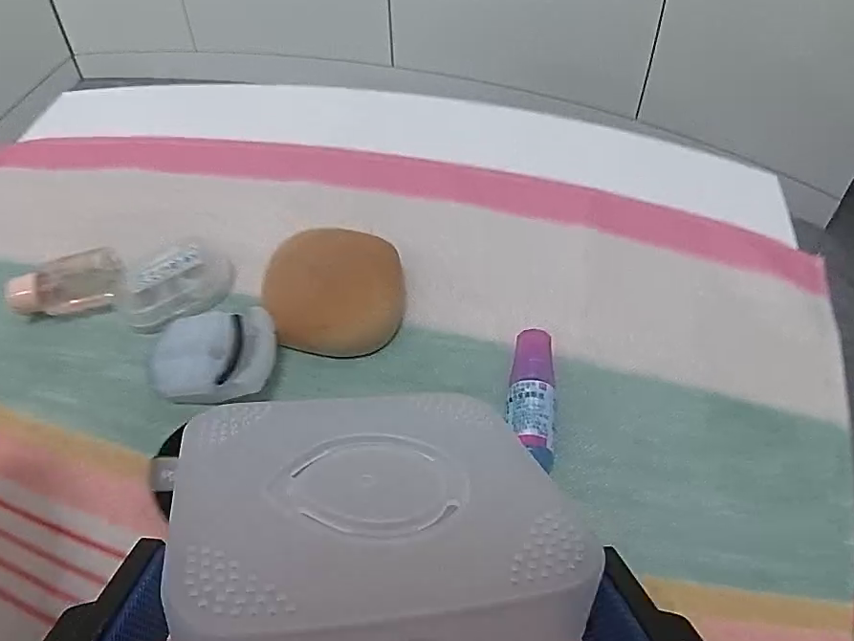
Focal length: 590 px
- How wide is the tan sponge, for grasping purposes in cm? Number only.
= 6.2
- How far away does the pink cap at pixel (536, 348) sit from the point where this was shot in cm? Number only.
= 22.7
